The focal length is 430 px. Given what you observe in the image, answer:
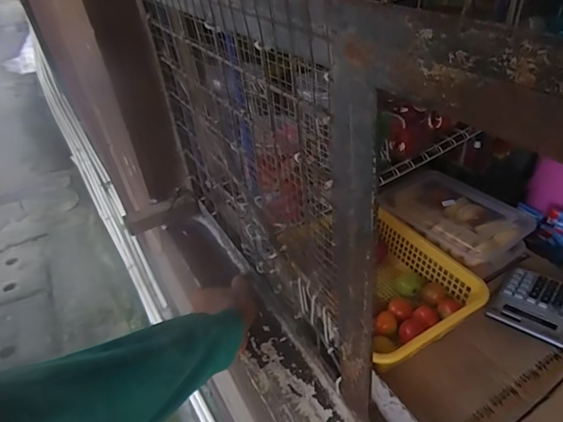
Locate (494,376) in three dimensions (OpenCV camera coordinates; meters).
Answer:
(0.287, 0.223, 0.553)

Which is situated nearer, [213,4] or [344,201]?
[344,201]

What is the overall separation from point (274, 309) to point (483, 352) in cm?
30.1

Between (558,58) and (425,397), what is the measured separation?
511mm

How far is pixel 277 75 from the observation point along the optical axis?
0.37 metres

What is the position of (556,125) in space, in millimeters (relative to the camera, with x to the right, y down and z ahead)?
(105, -33, 155)

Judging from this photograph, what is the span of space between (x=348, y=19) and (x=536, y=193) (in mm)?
975

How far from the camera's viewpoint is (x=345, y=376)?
0.45 metres

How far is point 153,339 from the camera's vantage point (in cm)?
46.1

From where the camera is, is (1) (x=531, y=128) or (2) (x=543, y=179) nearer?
(1) (x=531, y=128)

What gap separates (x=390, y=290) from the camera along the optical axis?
2.269 feet

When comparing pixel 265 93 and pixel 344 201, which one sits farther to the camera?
pixel 265 93

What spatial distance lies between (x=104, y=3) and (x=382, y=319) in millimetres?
919

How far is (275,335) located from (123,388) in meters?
0.23

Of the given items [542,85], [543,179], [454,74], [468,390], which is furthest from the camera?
[543,179]

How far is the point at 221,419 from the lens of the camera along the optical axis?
58.54 inches

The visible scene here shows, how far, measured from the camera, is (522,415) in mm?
523

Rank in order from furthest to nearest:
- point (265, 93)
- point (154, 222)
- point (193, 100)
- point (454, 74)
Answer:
point (154, 222)
point (193, 100)
point (265, 93)
point (454, 74)

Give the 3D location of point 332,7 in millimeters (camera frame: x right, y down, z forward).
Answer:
(30, -119, 247)

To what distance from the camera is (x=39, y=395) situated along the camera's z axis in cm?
34.3

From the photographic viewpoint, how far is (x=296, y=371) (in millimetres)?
535

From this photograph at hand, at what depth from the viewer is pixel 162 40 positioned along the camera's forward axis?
659mm

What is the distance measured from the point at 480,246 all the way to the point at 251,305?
1.232 ft
